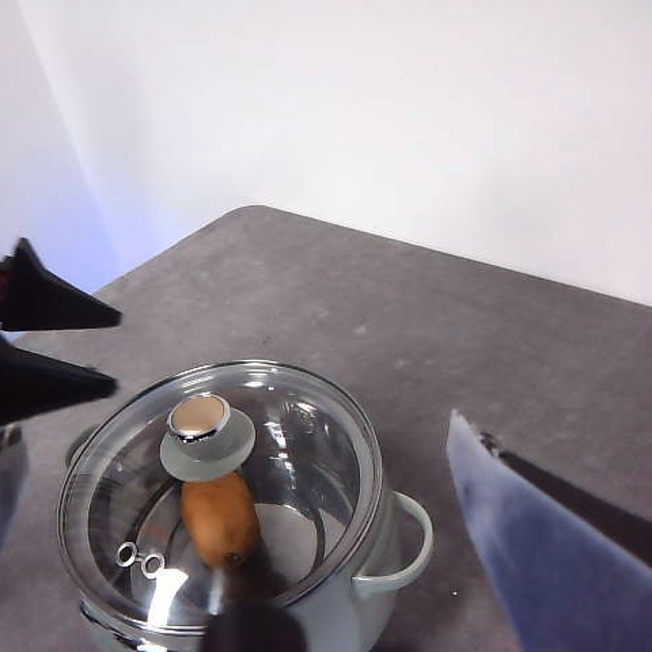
Q1. What is the distance that the fingertips are from the potato in m? Digits only.
A1. 0.344

